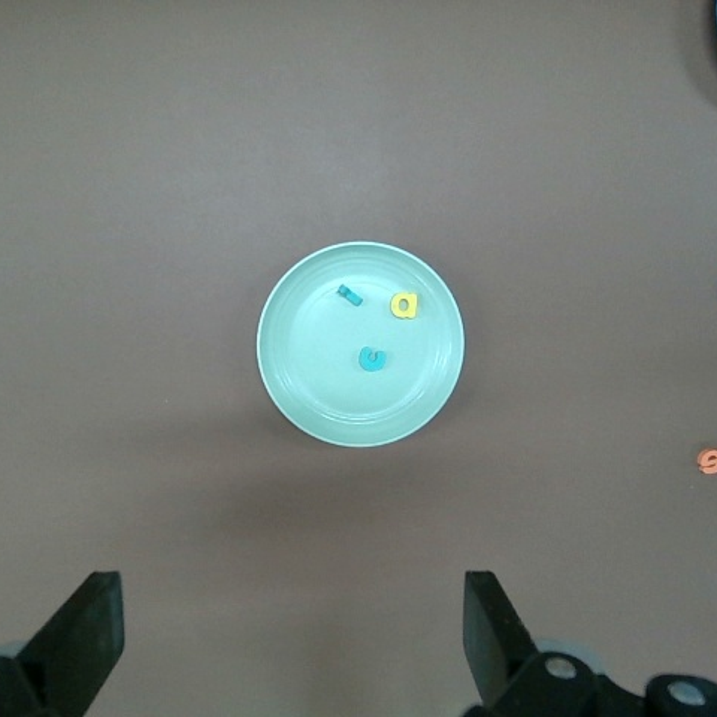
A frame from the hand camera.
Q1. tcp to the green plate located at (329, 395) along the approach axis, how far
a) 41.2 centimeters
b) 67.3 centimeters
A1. a

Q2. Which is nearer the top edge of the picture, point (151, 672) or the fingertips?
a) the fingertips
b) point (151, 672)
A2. a

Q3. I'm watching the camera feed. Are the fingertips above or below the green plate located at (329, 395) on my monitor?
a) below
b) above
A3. a

